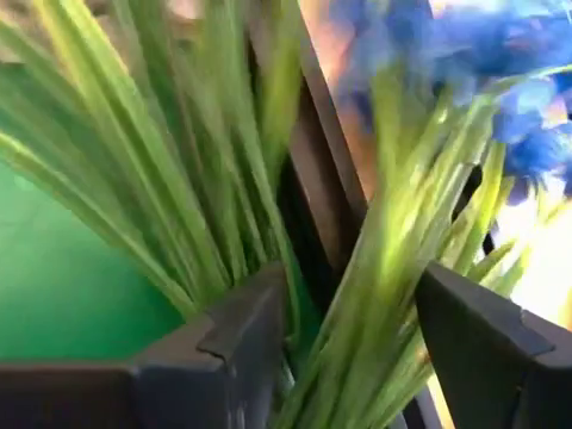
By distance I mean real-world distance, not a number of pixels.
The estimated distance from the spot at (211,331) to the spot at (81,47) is 7.6 cm.
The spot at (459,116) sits 11.0 cm from the camera.
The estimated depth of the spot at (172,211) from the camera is 10.0 cm.
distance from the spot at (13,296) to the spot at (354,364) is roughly 8.6 cm
